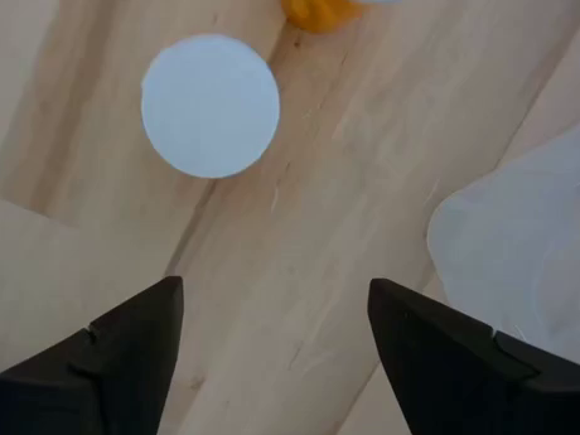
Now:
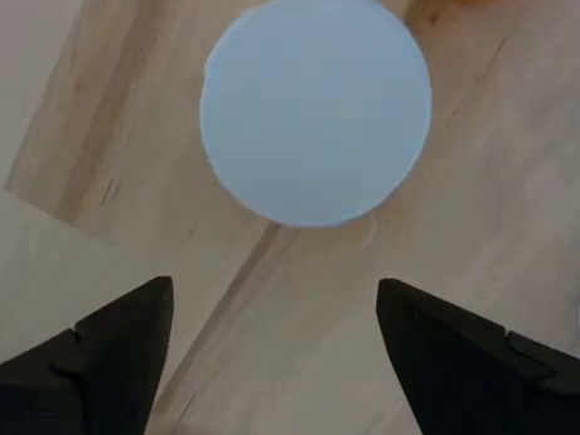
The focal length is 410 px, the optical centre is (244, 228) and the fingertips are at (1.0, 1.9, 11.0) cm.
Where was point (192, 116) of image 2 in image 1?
[136, 120]
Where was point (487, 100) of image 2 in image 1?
[341, 97]
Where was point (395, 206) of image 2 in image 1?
[290, 180]
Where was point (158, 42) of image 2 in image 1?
[104, 71]
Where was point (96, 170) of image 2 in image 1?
[62, 169]
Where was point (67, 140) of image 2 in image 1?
[36, 148]
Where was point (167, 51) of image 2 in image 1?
[111, 76]
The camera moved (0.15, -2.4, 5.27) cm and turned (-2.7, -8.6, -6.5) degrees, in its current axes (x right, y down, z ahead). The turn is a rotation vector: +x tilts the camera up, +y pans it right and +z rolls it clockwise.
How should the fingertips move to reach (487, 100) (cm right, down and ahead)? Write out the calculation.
Match in image 1: (341, 97)
Lens distortion: small
Corrected for the turn = (341, 97) rotated by (2.7, 8.6, 6.5) degrees = (428, 84)
Parallax in x = 428 - 487 = -59 px
Pixels from centre = 428 - 244 = 184 px
Depth = (focal length * move right - pixels from centre * move ahead) / parallax = (410 * 0.15 - 184 * 5.27) / (-59) = (61.5 - 969.68) / (-59) = -908.18 / (-59) = 15.4 cm
Right of the camera ≈ 9.3 cm
Down from the camera ≈ -4.9 cm
From the fingertips = (right, down, depth) - fingertips = (9.3, -4.9, 15.4) - (1.0, 1.9, 11.0) = (8.3, -6.8, 4.4) cm
Between the fingers? no
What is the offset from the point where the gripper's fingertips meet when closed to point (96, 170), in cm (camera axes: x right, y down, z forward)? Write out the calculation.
Match in image 1: (62, 169)
Lens distortion: small
Corrected for the turn = (62, 169) rotated by (2.7, 8.6, 6.5) degrees = (139, 137)
Parallax in x = 139 - 96 = 43 px
Pixels from centre = 139 - 244 = -105 px
Depth = (focal length * move right - pixels from centre * move ahead) / parallax = (410 * 0.15 - (-105) * 5.27) / 43 = (61.5 - (-553.35)) / 43 = 614.85 / 43 = 14.3 cm
Right of the camera = (x - centre x) * depth / focal length = (96 - 244) * 14.3 / 410 = -5.2 cm
Down from the camera = (y - centre y) * depth / focal length = (170 - 228) * 14.3 / 410 = -2.0 cm
From the fingertips = (right, down, depth) - fingertips = (-5.2, -2.0, 14.3) - (1.0, 1.9, 11.0) = (-6.2, -3.9, 3.3) cm
Between the fingers? no
